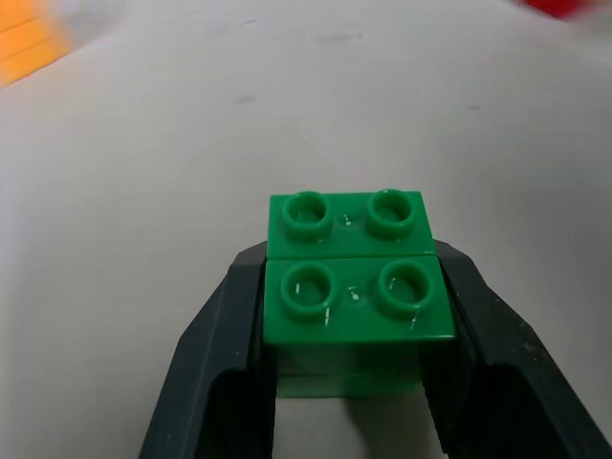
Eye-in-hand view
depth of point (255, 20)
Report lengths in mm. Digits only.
215
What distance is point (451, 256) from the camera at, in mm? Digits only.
81
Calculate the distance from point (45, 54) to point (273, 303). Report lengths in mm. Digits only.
188
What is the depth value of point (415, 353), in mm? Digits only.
69
